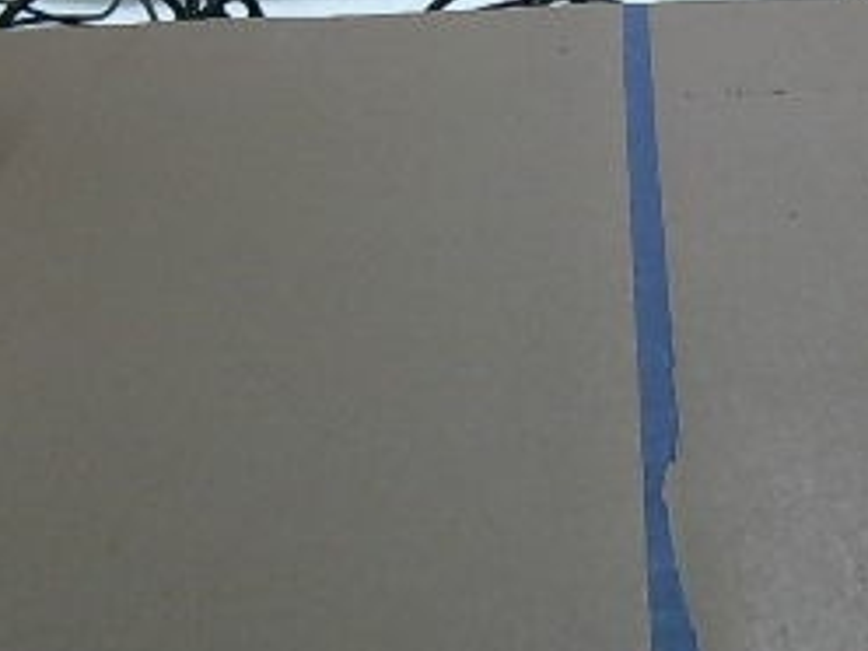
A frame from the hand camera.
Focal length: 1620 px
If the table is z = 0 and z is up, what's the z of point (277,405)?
Its height is 0 millimeters.
